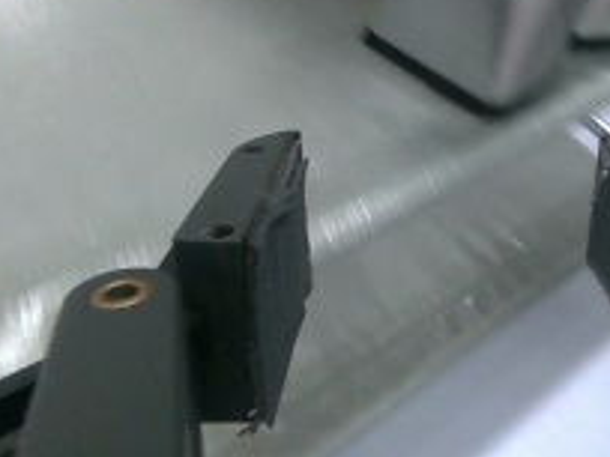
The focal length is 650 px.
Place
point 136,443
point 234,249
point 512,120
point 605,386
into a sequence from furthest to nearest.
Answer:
point 605,386
point 512,120
point 234,249
point 136,443

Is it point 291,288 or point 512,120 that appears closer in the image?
point 291,288

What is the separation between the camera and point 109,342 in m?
0.07

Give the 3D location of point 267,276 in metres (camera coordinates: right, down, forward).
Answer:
(-0.004, 0.006, 0.083)

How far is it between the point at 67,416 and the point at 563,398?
31.9cm

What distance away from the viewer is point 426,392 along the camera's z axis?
325 millimetres

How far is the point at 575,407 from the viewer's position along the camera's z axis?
1.072 feet

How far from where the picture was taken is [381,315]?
34.8 centimetres

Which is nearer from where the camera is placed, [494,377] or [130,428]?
[130,428]

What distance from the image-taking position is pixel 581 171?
0.43 metres

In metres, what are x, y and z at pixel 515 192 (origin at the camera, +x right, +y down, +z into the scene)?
(0.139, -0.023, 0.412)

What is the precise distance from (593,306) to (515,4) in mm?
257

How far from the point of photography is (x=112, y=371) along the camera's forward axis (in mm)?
66

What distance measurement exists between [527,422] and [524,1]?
0.758ft

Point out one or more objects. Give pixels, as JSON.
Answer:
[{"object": "heels", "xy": [479, 22]}]

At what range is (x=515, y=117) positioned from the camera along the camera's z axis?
186mm

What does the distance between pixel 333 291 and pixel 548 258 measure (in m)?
0.14

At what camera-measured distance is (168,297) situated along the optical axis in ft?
0.25
